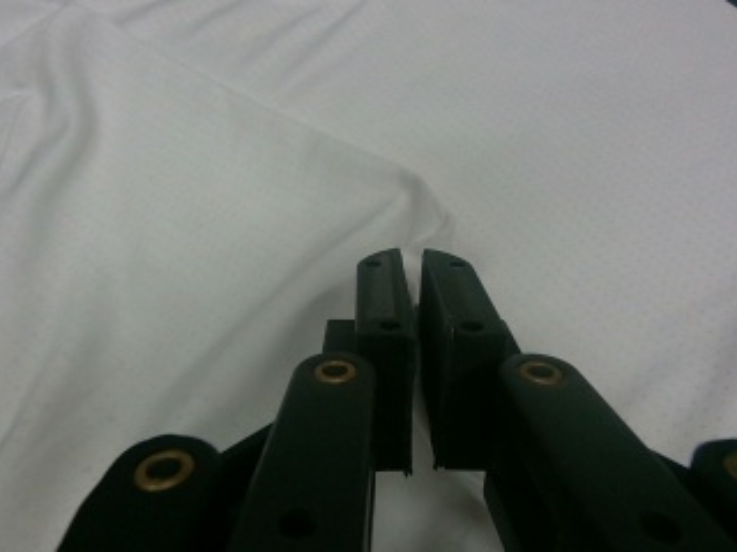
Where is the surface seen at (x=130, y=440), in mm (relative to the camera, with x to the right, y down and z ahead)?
(-53, 37, 111)

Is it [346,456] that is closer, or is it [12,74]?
[346,456]

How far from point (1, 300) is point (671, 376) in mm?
164

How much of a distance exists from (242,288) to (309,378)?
0.06 metres

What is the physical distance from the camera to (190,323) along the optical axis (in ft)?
0.40

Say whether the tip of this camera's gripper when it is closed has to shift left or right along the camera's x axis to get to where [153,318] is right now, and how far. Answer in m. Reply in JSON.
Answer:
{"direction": "left", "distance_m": 0.062}

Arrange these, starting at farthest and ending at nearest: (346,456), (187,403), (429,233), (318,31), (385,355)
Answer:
1. (318,31)
2. (429,233)
3. (187,403)
4. (385,355)
5. (346,456)

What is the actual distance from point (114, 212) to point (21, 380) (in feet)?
0.16

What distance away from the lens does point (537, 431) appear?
2.45 inches

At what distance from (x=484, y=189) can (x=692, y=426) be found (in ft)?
0.25

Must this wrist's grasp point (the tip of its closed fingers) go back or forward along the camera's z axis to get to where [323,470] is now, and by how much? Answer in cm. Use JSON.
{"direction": "back", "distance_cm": 5.8}

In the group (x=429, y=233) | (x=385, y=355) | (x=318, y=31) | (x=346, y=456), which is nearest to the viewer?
(x=346, y=456)

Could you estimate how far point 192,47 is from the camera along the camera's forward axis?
0.532ft

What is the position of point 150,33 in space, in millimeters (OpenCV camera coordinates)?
(-72, -81, 165)

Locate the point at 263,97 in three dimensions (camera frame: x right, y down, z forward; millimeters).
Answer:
(-32, -55, 154)

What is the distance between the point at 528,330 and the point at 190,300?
85 millimetres

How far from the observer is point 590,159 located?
146 mm

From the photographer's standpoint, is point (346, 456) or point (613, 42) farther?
point (613, 42)

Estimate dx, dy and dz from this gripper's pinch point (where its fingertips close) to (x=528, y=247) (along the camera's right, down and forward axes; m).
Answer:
(0.034, -0.015, 0.019)

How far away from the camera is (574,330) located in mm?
122

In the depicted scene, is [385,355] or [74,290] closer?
[385,355]

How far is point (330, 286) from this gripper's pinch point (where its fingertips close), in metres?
0.02

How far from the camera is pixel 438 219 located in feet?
0.45

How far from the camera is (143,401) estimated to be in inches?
4.50

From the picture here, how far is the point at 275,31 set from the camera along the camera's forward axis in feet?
0.55

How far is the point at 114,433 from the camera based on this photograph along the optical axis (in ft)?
0.36

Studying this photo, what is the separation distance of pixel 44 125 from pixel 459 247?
0.13m
